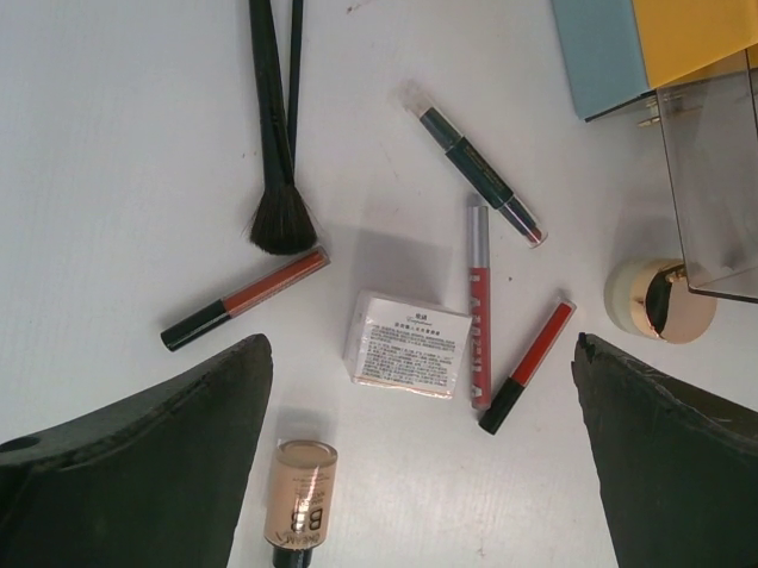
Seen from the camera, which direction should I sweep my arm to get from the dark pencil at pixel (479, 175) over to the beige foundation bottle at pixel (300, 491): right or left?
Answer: left
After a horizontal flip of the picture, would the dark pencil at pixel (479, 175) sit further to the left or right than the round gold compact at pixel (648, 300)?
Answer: right
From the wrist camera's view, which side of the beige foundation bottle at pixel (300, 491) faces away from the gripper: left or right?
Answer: left
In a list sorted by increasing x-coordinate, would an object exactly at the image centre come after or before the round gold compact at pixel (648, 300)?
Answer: before
